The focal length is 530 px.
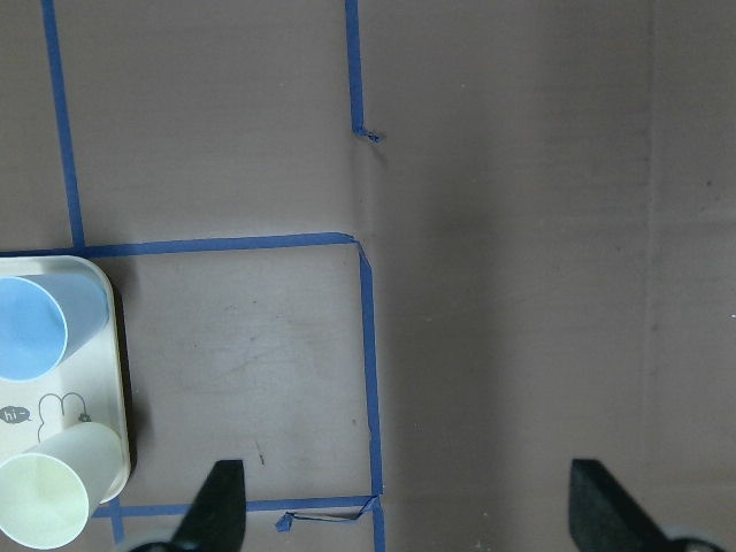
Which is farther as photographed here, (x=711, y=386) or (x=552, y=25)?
(x=711, y=386)

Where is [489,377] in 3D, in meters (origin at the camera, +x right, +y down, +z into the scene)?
(0.103, 0.087, 0.465)

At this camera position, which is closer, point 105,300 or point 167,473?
point 105,300

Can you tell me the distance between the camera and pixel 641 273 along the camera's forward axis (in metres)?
0.45

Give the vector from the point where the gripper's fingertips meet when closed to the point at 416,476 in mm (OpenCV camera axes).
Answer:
(29, 121, 319)

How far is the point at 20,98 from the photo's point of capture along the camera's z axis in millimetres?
431

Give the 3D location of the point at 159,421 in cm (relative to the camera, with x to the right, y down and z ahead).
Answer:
(-18.8, 12.8, 47.5)

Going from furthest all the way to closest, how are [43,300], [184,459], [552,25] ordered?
[184,459]
[43,300]
[552,25]

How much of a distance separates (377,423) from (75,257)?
0.964 ft

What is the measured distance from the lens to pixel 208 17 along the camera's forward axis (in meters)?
0.42

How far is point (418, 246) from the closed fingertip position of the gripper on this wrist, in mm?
301

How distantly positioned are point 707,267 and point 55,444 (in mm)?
550

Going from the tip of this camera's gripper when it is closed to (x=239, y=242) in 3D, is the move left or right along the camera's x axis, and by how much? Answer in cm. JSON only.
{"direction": "left", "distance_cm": 12.3}

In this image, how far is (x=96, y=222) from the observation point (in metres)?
0.45

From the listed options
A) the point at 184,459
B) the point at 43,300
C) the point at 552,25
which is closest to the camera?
the point at 552,25

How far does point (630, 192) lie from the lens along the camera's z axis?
0.44 metres

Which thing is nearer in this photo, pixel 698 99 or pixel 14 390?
pixel 698 99

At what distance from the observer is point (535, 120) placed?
431 millimetres

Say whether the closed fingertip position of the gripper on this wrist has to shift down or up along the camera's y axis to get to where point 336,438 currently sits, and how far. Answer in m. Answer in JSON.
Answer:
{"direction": "down", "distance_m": 0.085}

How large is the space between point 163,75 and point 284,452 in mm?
335

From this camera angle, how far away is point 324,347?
0.46 meters

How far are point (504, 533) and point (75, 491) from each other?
38.3 cm

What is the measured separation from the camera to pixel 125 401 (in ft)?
1.55

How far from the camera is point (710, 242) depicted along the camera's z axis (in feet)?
1.46

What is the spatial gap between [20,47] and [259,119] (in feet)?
0.65

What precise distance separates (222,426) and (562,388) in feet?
0.99

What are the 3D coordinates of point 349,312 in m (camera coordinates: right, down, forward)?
(-0.019, 0.029, 0.457)
